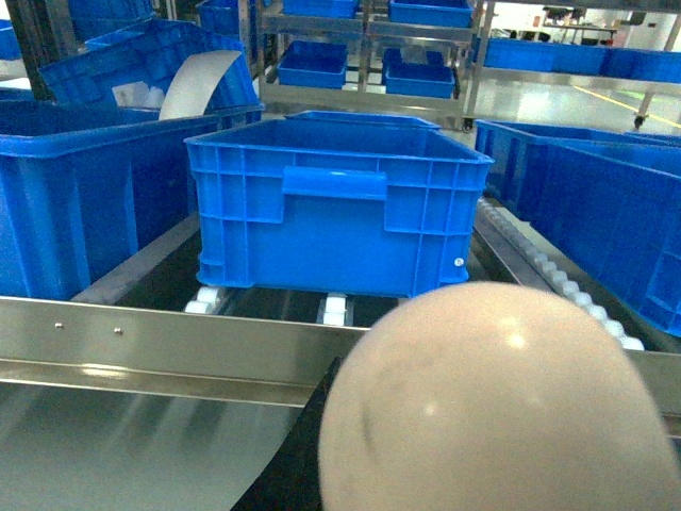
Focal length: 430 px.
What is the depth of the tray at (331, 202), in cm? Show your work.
Physical size ≈ 28.9 cm
Endpoints: (198, 195), (474, 210)
Size in the image = sqrt((474 - 198)^2 + (210 - 195)^2) = 276 px
Distance = focal length * physical size / size in the image = 430 * 28.9 / 276 = 45.0 cm
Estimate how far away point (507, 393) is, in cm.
7.4
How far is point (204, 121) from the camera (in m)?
0.708
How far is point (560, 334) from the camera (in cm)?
8.1
